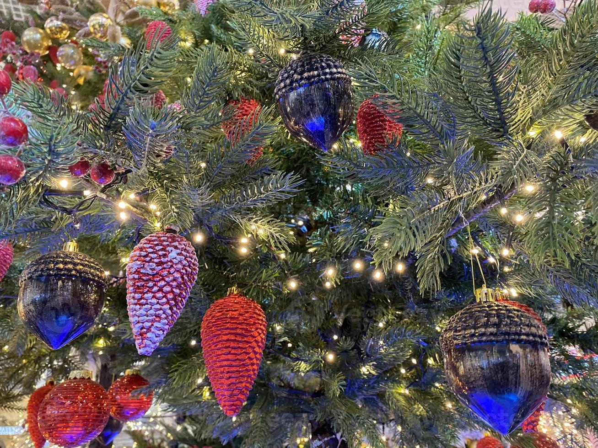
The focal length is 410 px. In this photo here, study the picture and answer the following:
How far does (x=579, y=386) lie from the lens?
2.32 ft

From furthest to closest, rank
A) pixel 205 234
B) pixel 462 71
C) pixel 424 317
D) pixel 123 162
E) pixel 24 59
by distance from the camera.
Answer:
1. pixel 24 59
2. pixel 424 317
3. pixel 205 234
4. pixel 123 162
5. pixel 462 71

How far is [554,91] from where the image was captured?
0.34 metres

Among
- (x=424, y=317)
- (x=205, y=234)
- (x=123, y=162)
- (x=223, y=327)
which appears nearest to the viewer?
(x=123, y=162)

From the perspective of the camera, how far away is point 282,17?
46cm

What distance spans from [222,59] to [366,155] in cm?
19

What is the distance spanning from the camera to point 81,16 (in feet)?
4.31

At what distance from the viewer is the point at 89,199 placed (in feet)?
1.35

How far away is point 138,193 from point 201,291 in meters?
0.20

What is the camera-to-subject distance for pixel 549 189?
1.07ft

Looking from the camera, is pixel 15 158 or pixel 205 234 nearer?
pixel 15 158

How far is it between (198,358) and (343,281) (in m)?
0.27

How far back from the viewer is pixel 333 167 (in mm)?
531

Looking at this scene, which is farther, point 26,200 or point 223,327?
point 223,327

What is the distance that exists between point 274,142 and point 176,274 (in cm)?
38

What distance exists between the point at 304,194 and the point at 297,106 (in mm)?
366

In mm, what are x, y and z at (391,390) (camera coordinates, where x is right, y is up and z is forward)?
(158, -284, 706)

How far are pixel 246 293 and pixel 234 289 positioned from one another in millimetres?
37

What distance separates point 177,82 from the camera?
2.52 feet

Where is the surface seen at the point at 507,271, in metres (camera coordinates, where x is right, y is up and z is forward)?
(0.30, -0.07, 0.59)

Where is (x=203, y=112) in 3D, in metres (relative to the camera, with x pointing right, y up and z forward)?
(-0.10, 0.12, 0.45)

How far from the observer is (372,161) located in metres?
0.43
